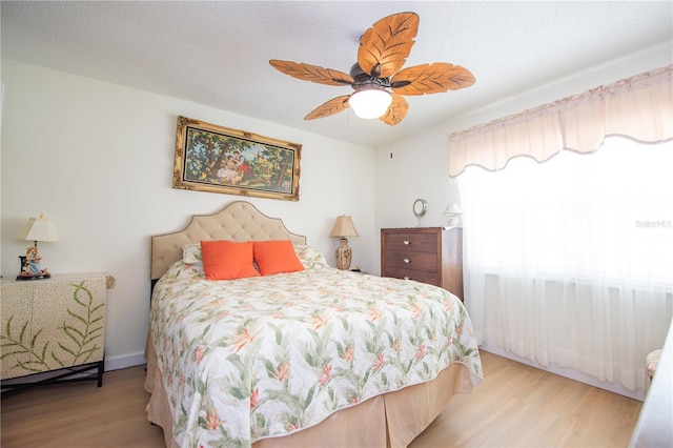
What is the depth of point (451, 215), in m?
2.889
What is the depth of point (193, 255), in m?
2.443
